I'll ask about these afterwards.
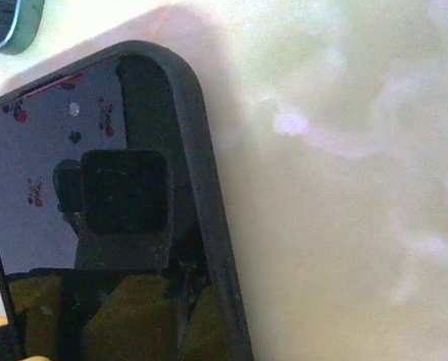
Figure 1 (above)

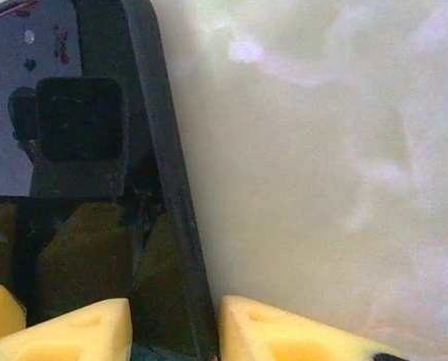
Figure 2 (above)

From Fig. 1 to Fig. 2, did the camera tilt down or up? down
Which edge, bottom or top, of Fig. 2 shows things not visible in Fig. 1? bottom
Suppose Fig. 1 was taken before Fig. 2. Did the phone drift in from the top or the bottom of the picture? the bottom
